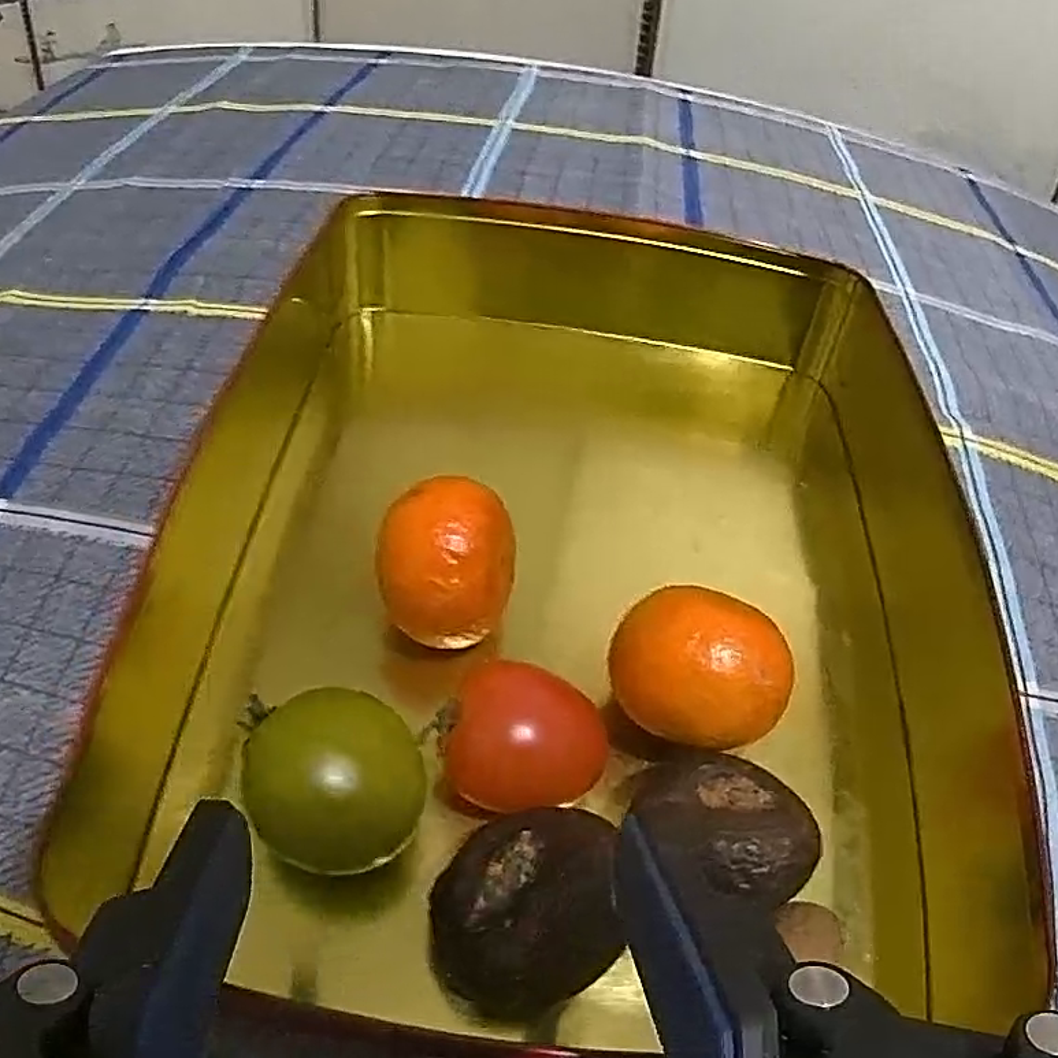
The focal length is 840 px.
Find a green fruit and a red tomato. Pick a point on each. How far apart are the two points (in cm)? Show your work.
Green fruit: pixel (329, 764), depth ≈ 14.9 cm
Red tomato: pixel (527, 739), depth ≈ 15.9 cm
Gap across the image ≈ 3.7 cm
Depth gap = 15.9 - 14.9 = 1.0 cm
Total distance = √(gap across the image² + depth gap²) = √(3.7² + 1.0²) = 3.8 cm
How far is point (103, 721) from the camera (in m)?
0.140
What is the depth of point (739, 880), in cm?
14.0
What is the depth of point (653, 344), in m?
0.277
